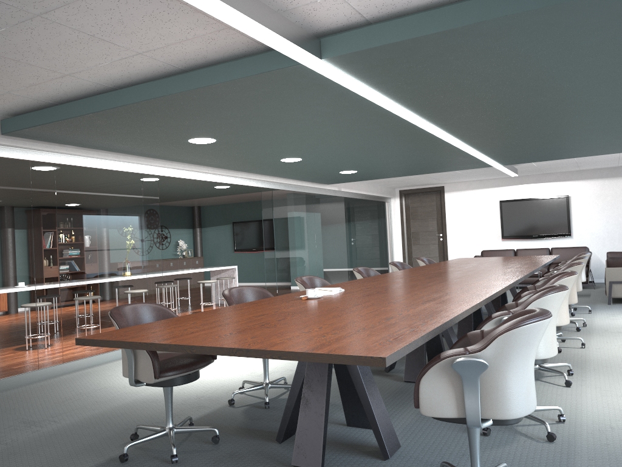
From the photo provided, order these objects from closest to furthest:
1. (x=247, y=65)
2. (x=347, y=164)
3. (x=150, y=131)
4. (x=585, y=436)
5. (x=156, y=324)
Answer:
(x=156, y=324), (x=585, y=436), (x=247, y=65), (x=150, y=131), (x=347, y=164)

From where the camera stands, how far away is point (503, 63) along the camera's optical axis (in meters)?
3.12

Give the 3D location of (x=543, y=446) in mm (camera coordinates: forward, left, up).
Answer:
(2643, -1143, -1042)

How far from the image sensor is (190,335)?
2149 millimetres

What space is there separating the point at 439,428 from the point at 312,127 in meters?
2.67

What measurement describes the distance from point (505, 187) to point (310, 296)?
896cm

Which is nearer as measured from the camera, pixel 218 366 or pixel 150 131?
pixel 150 131

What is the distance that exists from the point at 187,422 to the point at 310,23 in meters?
2.41

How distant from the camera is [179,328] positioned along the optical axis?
7.75ft

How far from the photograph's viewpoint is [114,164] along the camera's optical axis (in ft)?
17.7

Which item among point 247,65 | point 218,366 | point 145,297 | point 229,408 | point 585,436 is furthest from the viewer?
point 145,297

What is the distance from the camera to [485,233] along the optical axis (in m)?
11.4

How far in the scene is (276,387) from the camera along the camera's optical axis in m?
3.68

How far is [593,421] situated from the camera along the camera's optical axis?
2941 millimetres

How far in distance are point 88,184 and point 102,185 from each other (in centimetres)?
16

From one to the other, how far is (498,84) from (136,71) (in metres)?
2.35

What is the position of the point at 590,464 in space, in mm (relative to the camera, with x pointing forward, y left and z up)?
(2413, -1253, -1032)

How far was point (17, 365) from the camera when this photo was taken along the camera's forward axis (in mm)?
4424

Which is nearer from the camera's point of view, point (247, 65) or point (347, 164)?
point (247, 65)

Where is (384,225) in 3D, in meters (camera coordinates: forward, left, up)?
(11.90, -1.63, 0.18)

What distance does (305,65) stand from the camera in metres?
2.99

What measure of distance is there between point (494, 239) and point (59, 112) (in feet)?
30.8

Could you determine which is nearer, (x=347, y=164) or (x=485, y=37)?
(x=485, y=37)
